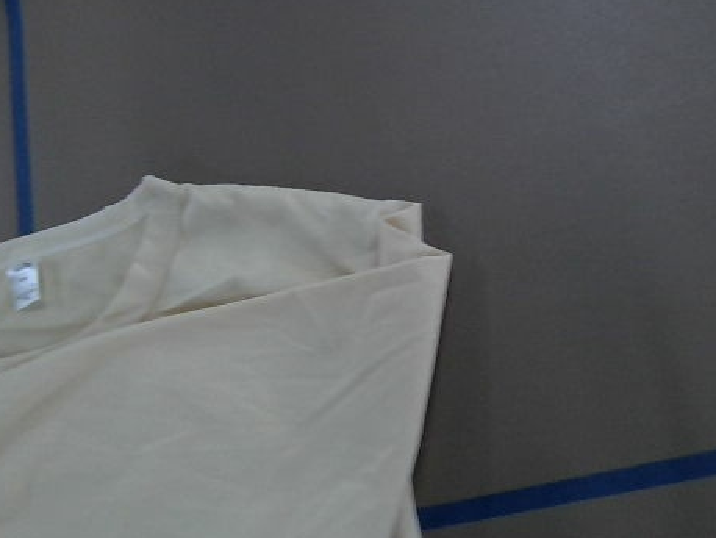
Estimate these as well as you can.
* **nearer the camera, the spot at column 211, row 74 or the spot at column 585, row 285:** The spot at column 585, row 285.
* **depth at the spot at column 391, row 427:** 33.9 cm.
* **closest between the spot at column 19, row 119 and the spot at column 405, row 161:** The spot at column 405, row 161.
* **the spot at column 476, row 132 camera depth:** 35.5 cm.
